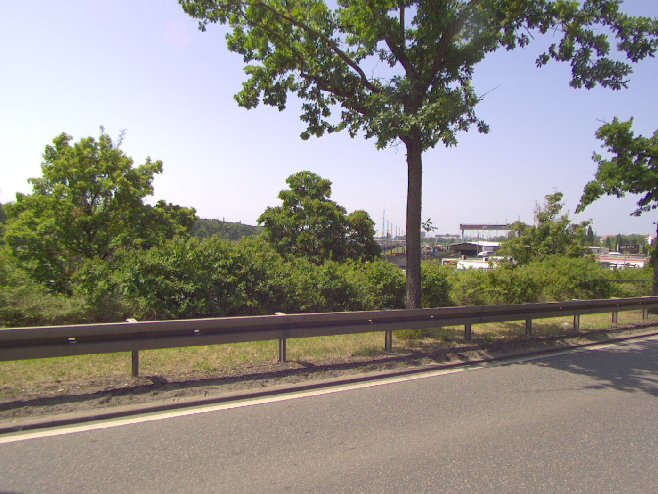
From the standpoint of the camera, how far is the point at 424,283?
44.4 feet

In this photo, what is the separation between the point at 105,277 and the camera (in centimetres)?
1053

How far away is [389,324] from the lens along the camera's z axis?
7.03 metres

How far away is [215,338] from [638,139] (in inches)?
623

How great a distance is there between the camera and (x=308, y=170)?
62.5 ft

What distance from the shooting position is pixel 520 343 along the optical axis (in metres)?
8.63

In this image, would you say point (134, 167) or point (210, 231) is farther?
point (134, 167)

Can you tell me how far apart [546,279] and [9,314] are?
1765 cm

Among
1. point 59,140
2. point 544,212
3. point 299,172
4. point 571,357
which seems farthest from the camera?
point 544,212

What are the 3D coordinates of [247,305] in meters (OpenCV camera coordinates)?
(-1.83, 1.25, 10.19)

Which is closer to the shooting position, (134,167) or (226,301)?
(226,301)

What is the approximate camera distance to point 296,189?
62.0 ft

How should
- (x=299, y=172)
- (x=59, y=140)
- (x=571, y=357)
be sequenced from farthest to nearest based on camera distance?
(x=299, y=172)
(x=59, y=140)
(x=571, y=357)

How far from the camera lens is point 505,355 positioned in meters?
7.87

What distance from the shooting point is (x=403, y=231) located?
8.59m

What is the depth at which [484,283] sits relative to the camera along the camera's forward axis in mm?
15863

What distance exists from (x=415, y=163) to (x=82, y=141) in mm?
8088

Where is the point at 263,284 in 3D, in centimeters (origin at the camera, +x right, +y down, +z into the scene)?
(-148, 82, 1031)

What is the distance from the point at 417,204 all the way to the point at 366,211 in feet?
37.9

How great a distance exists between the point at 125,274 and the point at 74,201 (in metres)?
3.77

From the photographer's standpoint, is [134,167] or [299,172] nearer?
[134,167]

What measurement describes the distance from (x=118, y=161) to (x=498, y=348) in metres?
8.82

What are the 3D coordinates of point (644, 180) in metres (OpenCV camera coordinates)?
(9.73, -1.98, 15.38)
